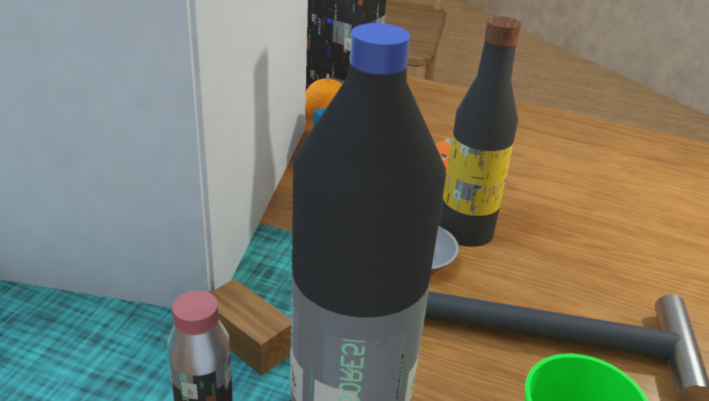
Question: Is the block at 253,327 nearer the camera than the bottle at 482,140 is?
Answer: Yes

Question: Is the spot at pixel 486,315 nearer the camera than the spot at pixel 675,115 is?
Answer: Yes

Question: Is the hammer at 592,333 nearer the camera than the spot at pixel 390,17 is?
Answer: Yes

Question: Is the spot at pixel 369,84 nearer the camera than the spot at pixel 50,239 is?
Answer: Yes

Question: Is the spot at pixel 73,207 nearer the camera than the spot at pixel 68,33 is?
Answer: No

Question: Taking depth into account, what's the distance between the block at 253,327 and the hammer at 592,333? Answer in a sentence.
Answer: The distance is about 0.288 m.

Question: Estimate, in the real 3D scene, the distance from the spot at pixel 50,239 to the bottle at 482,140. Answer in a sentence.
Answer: The distance is about 0.398 m.

